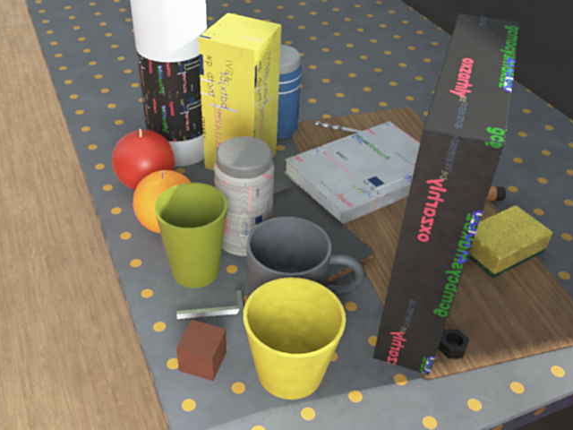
The 3D distance between the cup @ (293, 330) and the hex key @ (216, 310) comes to 8.7 cm.
The cube @ (201, 349) is at a depth of 58.2 cm.
Seen from the camera, the cup @ (293, 330) lies at a depth of 62.1 cm.
The scene depth at pixel (483, 369) is 62.5 cm.
The distance separating pixel (204, 270) and the cube @ (201, 349) is roughly 11.0 cm.
From the lens, the hex key @ (216, 310) is about 65.4 cm away.
The distance from the jar @ (244, 188) to pixel (26, 242) is 155.2 cm.
